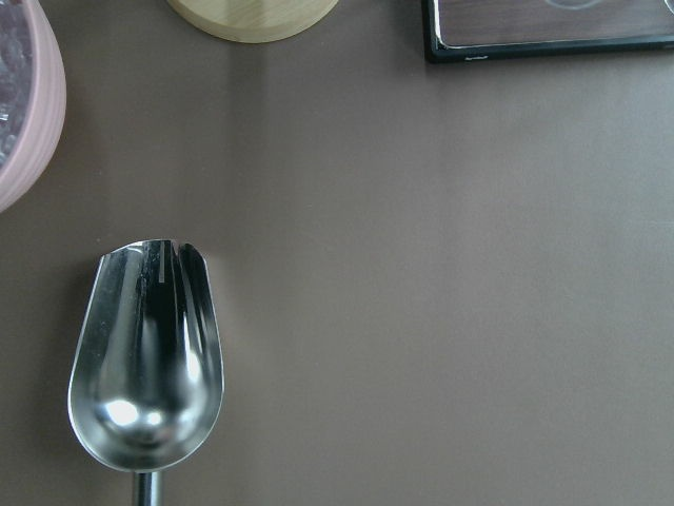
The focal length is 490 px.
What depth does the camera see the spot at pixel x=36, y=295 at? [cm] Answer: That's 34.4 cm.
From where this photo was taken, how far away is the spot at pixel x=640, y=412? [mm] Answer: Around 363 mm.
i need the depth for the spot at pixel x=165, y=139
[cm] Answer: The depth is 34.5 cm.
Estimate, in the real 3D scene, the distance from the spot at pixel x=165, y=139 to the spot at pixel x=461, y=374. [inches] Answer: That's roughly 10.7 in.
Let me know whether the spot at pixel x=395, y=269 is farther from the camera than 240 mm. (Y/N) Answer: Y
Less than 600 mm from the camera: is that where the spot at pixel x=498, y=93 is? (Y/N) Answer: Y
